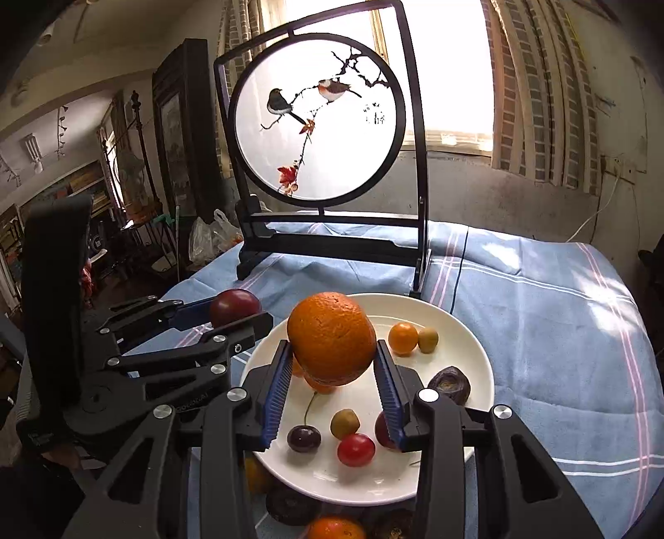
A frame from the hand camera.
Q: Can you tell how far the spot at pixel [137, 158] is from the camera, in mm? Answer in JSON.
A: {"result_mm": 1500}
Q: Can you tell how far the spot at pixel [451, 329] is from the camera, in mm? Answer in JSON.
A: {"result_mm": 270}
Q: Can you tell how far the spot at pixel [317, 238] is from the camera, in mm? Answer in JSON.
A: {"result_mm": 451}
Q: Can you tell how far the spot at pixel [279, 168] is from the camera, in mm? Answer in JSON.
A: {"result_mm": 395}
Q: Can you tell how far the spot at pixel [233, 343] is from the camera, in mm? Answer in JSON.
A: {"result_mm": 133}
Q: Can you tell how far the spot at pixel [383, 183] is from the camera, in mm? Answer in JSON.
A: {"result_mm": 1033}
